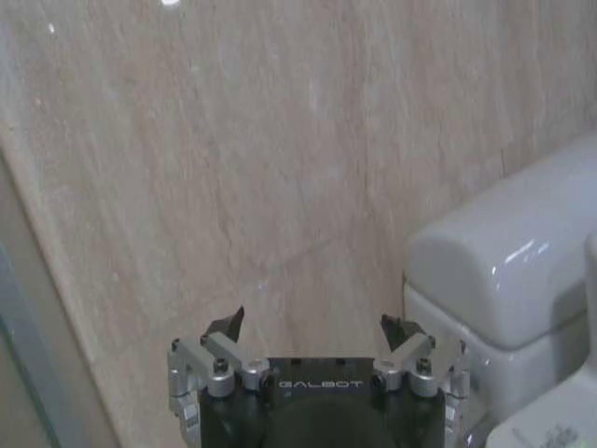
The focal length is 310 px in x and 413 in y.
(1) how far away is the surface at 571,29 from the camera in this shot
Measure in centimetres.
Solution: roughly 53.0 centimetres
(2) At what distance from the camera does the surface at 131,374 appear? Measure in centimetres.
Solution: roughly 41.4 centimetres
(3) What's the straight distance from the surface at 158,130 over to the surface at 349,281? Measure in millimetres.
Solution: roughly 322 millimetres
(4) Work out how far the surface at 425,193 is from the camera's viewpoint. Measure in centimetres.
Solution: roughly 50.8 centimetres
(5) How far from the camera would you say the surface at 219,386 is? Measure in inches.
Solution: roughly 4.5 inches
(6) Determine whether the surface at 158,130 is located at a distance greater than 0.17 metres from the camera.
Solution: yes
